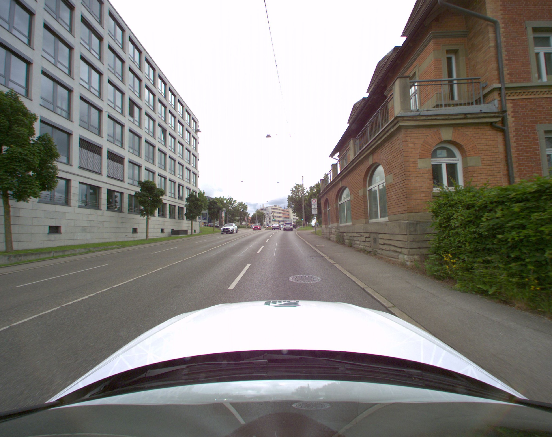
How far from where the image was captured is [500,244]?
370cm

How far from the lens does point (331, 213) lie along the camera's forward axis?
52.9ft

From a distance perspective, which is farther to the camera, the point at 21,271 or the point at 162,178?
the point at 162,178

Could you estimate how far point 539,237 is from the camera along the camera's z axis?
311 cm

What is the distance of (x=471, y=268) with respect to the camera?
4278 mm

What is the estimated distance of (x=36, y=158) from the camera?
36.6ft

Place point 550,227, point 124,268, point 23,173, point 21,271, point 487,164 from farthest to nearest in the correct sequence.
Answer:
point 23,173, point 21,271, point 124,268, point 487,164, point 550,227

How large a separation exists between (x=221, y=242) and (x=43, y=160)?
36.9ft

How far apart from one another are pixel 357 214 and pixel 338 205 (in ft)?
14.0

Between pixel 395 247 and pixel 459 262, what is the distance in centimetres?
257

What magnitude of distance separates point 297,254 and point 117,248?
1350 centimetres

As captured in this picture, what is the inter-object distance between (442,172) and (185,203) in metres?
35.6

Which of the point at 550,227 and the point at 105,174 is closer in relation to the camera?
the point at 550,227

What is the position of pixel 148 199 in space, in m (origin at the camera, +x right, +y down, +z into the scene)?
(-12.61, -1.81, 21.38)

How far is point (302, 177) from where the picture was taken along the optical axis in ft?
147

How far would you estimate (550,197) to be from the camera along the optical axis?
309 centimetres

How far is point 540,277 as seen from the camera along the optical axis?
3.22m

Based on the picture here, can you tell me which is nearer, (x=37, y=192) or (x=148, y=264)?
(x=148, y=264)

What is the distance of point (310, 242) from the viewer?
15593mm

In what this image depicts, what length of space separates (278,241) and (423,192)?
1140 cm

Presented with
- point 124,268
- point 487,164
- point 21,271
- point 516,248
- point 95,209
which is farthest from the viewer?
point 95,209

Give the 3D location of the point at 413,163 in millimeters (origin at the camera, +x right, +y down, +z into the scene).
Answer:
(4217, -1645, 6487)

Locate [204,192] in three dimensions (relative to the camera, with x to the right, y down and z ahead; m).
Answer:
(-25.46, -9.26, 76.57)
